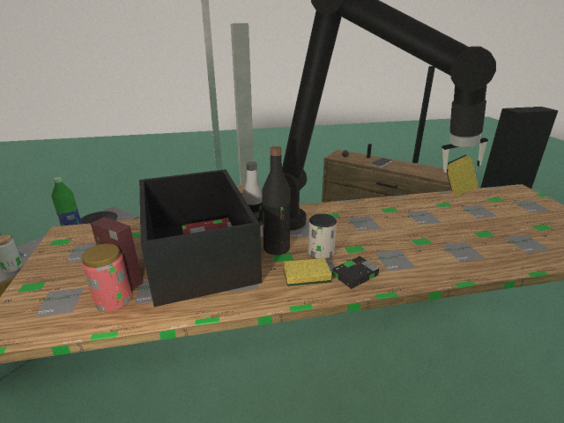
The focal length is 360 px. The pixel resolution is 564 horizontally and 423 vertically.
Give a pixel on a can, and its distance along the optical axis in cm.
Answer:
[322, 235], 96.5 cm

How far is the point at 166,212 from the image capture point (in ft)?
3.727

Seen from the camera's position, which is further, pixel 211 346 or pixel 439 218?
pixel 211 346

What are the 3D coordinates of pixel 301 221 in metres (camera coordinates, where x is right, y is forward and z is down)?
(0.063, 1.146, 0.032)

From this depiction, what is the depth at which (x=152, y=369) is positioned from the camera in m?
1.615

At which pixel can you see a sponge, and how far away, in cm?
(307, 271), 91.3 cm

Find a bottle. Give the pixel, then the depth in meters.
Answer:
[276, 207], 0.956 meters

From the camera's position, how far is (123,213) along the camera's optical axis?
2.003m

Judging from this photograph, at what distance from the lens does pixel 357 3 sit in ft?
2.674

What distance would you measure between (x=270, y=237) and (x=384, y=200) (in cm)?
54.6

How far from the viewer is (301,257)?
101.3 centimetres

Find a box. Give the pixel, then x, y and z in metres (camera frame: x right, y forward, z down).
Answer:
(355, 271), at (0.186, 0.917, 0.153)

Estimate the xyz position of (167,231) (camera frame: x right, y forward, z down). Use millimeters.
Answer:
(-358, 1137, 62)

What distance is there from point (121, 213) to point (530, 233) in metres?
1.878

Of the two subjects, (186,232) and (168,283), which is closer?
(168,283)

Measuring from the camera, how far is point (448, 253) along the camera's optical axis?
1.032 metres

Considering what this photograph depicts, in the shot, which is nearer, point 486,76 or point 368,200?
point 486,76

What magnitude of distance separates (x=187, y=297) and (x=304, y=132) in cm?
53.2

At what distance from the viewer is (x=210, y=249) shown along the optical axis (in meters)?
0.821

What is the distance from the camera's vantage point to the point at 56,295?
87.2cm

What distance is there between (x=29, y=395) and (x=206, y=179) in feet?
4.070
